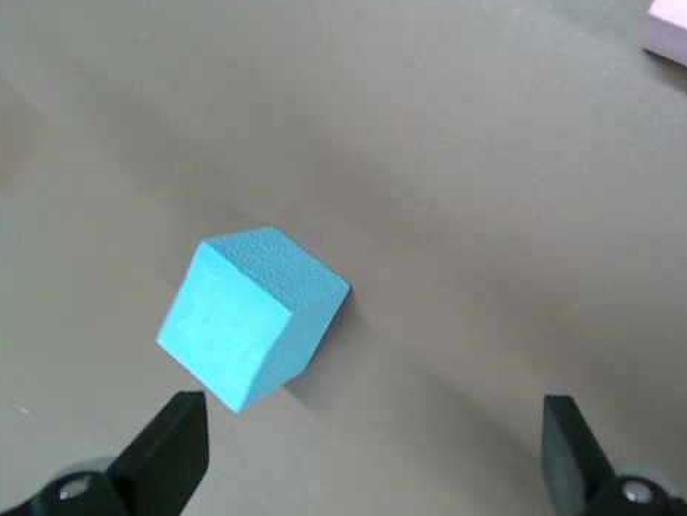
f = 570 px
Operator: How far should I advance the hand so its fingertips are level with the block? [metres] Roughly is fine.
Robot: Approximately 0.11 metres
Operator: Quick one: is the block leftward of the tool tip? Answer yes or no.
Robot: Yes
